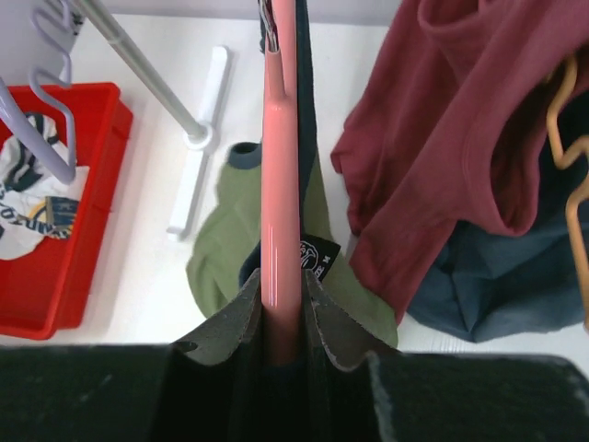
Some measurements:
Prompt: Give the 3D distance separating the white printed garment located at (23, 207) and the pink bar located at (278, 166).
1: 0.66 m
2: 1.08 m
3: 1.77 m
Response: 1

Prompt: Of the two, the pink bar located at (278, 166) and the white printed garment located at (23, 207), which is closest to the camera?
1: the white printed garment
2: the pink bar
Response: 2

Prompt: Measure how far the spot at (442, 167) and the spot at (88, 54) are from each other.
1: 0.43 m
2: 0.81 m
Response: 2

Prompt: Give me the range from the camera to the spot at (135, 81).
1: 0.72 m
2: 0.33 m
Response: 1

Prompt: Say the depth of the spot at (442, 167).
1: 0.55 m
2: 0.27 m
3: 1.13 m
Response: 2

Prompt: What's the 3D distance the spot at (414, 332) to the spot at (234, 326)?
1: 0.21 m
2: 0.46 m
3: 0.99 m
Response: 2

